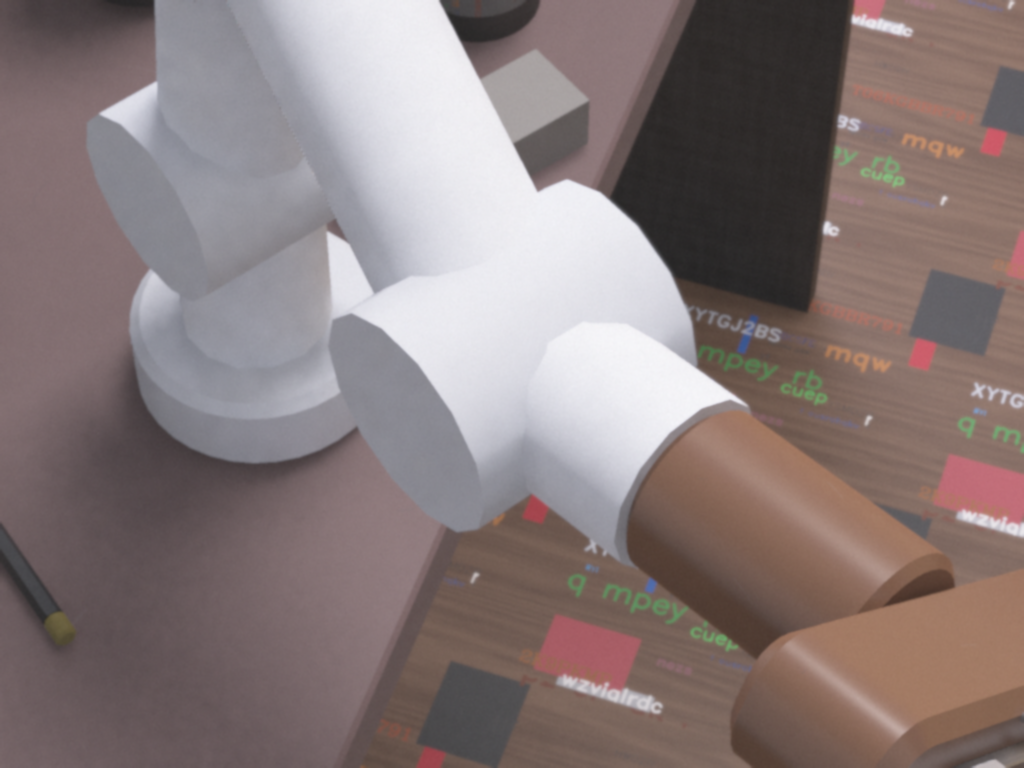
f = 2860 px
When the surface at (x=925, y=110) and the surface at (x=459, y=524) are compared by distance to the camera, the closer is the surface at (x=459, y=524).
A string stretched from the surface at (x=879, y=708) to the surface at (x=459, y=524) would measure 18 cm.
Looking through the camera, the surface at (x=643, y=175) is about 185 cm away.
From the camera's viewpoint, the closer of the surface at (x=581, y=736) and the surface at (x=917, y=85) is the surface at (x=581, y=736).
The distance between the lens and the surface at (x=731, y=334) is 189 cm.
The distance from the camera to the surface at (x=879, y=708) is 68 cm.
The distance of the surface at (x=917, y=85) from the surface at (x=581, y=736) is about 58 cm.
